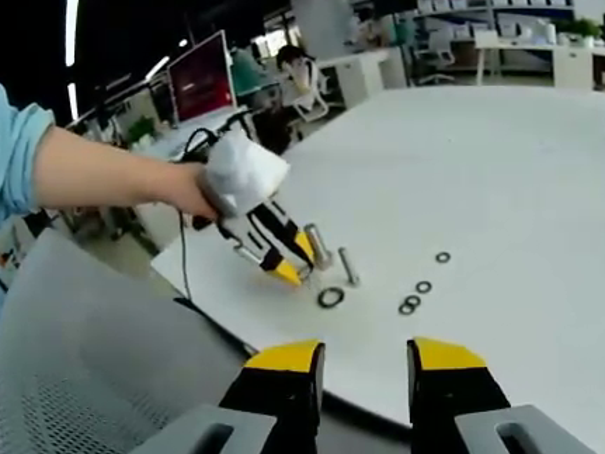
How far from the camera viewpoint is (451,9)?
3.581 meters

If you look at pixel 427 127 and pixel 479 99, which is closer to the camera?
pixel 427 127

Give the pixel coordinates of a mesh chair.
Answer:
(93, 422)

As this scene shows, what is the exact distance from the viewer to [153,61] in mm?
4680

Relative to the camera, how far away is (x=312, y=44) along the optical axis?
5.511 m

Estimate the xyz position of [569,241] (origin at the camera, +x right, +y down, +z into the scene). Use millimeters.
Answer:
(346, 25, 275)

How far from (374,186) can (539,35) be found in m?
3.058

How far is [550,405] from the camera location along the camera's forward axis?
0.511 ft

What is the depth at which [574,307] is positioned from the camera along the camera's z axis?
0.211m

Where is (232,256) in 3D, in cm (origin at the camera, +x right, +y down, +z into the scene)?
(-13.1, 5.5, 54.0)

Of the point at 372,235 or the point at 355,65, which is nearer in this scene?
the point at 372,235

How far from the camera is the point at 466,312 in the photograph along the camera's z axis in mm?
279

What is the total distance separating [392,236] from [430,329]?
173mm

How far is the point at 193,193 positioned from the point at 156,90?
18.041ft

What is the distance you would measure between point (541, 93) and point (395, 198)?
80.4cm

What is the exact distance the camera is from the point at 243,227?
0.339 metres

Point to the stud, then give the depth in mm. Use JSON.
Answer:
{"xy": [348, 266], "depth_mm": 369}

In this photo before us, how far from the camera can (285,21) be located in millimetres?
5283

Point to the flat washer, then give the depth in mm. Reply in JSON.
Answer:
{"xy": [331, 298], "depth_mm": 375}

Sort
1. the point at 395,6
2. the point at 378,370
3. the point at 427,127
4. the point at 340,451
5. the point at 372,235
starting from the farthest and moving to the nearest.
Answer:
the point at 395,6, the point at 427,127, the point at 372,235, the point at 378,370, the point at 340,451
